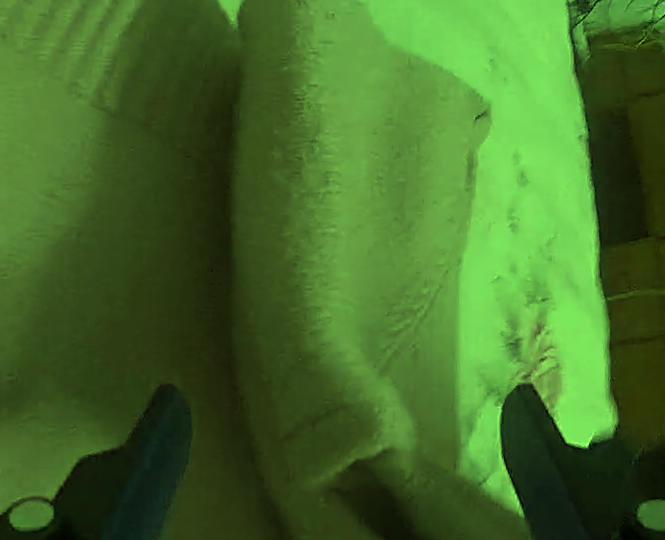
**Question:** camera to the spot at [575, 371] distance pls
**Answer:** 606 mm

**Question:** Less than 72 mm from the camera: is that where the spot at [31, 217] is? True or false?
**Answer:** False

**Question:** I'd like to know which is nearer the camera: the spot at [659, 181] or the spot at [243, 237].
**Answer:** The spot at [243, 237]

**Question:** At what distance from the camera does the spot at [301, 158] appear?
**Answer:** 158 mm

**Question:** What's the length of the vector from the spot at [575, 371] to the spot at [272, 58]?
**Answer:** 547 mm

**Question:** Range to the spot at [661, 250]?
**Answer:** 1667 mm

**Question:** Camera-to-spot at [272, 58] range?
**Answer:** 165 mm

